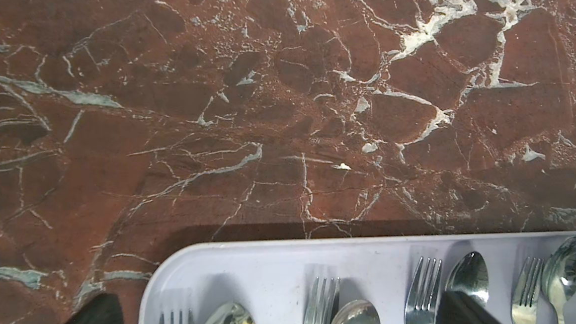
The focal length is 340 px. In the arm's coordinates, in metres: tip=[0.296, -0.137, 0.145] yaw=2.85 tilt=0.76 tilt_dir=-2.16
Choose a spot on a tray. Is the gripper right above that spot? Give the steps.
Tray: pixel (258, 274)
Going straight down, the gripper lands at: (226, 253)
Error right in the picture ≈ 0.022 m
Error up in the picture ≈ -0.014 m
Picture right, in the arm's axes = (cos(yaw), sin(yaw)) = (cos(2.85), sin(2.85)) = (-0.958, 0.287)
Picture up, in the arm's axes = (-sin(yaw), cos(yaw)) = (-0.287, -0.958)
Move = error right × picture right + error up × picture up = 0.022 × (-0.958, 0.287) + (-0.014) × (-0.287, -0.958) = (-0.017, 0.020) m
New position = tip + move = (0.296, -0.137) + (-0.017, 0.020) = (0.279, -0.117) m
Distance to move = √((-0.017)² + 0.020²) = 0.026 m
Lined up (within 0.02 m)? 0.026 ≥ 0.02, so no
